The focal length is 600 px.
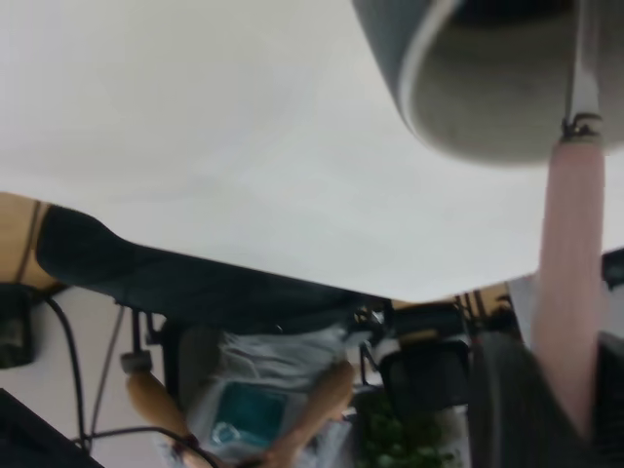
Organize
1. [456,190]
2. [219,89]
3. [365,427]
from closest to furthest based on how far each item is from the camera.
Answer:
1. [219,89]
2. [456,190]
3. [365,427]

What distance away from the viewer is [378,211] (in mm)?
379

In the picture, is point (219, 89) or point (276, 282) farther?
point (276, 282)

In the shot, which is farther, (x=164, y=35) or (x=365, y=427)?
(x=365, y=427)

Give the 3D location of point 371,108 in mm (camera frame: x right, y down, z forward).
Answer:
(24, -61, 272)

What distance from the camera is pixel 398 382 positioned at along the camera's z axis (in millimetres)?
2305

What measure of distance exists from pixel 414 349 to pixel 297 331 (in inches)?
45.42

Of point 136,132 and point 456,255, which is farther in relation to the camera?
point 456,255

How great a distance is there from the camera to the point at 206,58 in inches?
9.07

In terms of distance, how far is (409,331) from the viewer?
2.37 meters

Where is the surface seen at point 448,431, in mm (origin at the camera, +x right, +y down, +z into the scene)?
(801, 1181, 3726)

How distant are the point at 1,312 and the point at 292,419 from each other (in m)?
0.99

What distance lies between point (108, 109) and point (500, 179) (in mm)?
224

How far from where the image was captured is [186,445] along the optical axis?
51.41 inches

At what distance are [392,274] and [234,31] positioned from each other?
0.33m

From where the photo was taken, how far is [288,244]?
0.41 m

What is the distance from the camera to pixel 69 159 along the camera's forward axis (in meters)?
0.29

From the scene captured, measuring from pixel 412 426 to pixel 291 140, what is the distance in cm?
372.1

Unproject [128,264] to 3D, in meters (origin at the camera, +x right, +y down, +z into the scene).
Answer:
(-0.348, 0.043, 1.096)

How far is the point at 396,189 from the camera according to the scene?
0.35 m

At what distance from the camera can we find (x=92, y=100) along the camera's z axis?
24.7 centimetres

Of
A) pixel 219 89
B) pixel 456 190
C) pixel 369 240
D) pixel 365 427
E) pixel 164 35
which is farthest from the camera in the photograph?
pixel 365 427

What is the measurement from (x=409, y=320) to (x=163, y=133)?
207.7 centimetres
